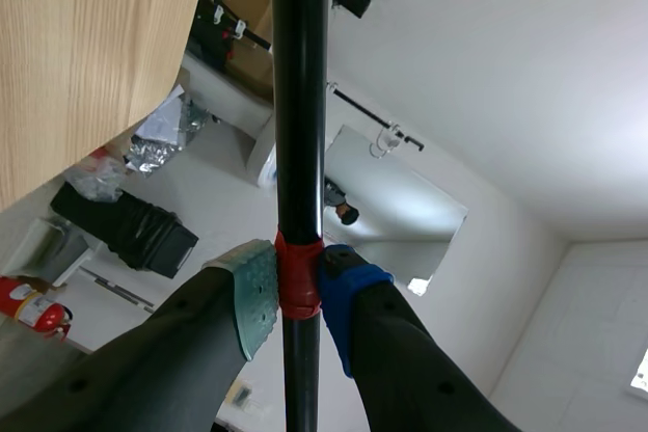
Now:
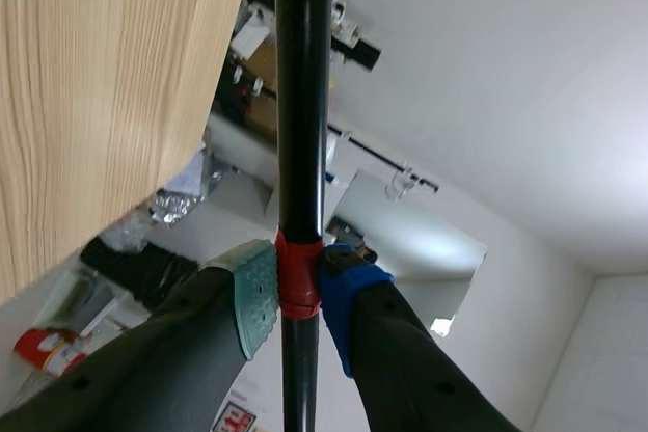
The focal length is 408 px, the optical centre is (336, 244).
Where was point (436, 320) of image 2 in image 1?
[414, 280]
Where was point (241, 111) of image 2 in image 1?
[222, 57]
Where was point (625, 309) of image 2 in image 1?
[595, 275]
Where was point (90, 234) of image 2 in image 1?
[54, 172]
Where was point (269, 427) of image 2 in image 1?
[247, 380]
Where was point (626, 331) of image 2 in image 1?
[594, 296]
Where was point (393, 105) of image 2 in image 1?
[381, 58]
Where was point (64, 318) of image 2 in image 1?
[36, 267]
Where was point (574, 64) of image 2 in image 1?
[570, 23]
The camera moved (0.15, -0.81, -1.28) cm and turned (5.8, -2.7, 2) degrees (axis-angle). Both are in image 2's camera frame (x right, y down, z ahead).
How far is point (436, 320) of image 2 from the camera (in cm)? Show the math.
In image 1: (414, 280)
Lens distortion: small
Without the rotation = (414, 280) rotated by (-5.8, 2.7, -2) degrees = (437, 320)
Disparity in x = 437 − 436 = 1 px, too small to triangulate
Depth ≈ 246.0 cm
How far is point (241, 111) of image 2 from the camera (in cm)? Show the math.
In image 1: (222, 57)
Lens distortion: small
Without the rotation = (222, 57) rotated by (-5.8, 2.7, -2) degrees = (241, 110)
Disparity in y = 110 − 111 = -1 px, too small to triangulate
Depth ≈ 203.7 cm
